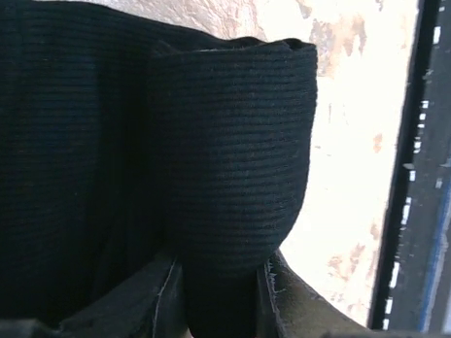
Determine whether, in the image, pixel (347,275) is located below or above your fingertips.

below

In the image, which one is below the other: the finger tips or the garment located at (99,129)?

the finger tips

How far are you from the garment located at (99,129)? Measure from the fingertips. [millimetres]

roughly 59 millimetres

